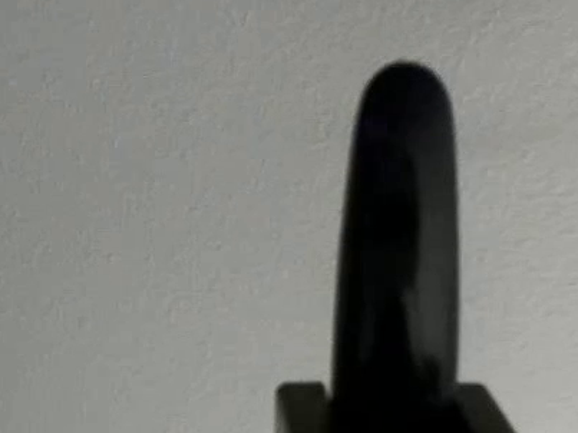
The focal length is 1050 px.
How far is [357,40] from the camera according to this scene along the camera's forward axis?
52.5 cm

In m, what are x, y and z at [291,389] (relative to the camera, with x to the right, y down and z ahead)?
(0.000, 0.027, 0.164)

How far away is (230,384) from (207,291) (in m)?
0.053

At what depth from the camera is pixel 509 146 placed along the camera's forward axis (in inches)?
20.26

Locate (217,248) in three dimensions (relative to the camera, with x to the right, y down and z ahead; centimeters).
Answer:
(-3.9, 1.7, 55.7)

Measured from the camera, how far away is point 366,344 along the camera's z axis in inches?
5.61

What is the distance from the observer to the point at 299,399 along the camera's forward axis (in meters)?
0.159

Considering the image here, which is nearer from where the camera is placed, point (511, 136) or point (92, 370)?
point (511, 136)

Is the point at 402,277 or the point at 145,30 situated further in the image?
the point at 145,30

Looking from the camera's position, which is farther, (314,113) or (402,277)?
(314,113)

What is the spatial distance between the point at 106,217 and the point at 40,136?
57 mm

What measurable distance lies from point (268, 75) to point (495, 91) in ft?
0.361

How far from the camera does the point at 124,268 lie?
571 millimetres

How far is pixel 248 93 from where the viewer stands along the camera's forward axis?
0.541 metres

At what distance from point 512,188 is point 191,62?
0.564 feet

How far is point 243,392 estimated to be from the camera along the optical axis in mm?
566

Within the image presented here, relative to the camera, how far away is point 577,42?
0.501m

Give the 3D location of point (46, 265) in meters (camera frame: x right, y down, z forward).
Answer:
(-0.136, 0.028, 0.581)

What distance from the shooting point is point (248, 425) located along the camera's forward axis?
0.569 metres

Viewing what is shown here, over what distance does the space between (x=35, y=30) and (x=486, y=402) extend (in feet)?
1.494

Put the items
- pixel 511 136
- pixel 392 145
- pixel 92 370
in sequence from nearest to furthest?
pixel 392 145
pixel 511 136
pixel 92 370

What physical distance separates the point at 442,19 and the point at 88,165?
198mm

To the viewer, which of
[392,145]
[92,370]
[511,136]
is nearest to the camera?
[392,145]
